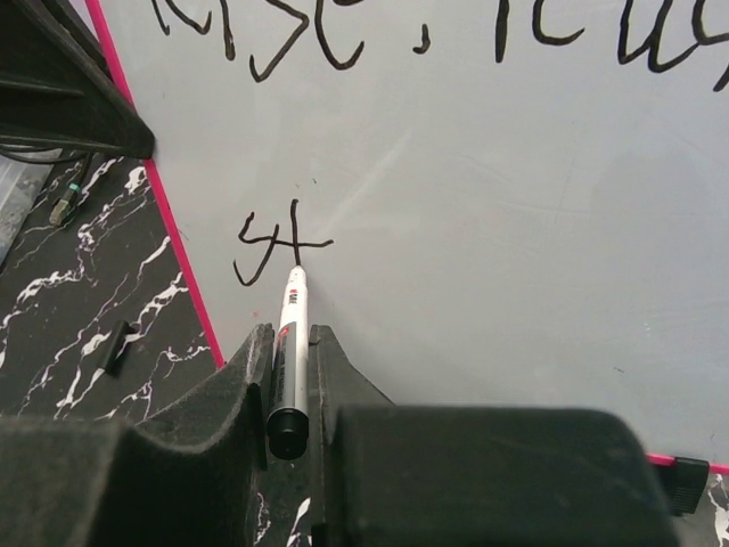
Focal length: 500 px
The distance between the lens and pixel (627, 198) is 18 cm.
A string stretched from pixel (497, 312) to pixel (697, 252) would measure 8 cm.
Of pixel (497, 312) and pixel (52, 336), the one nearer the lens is pixel (497, 312).
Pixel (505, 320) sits 23 cm from the camera.
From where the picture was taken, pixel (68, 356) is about 37 cm away.
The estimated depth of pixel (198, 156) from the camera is 22 cm.
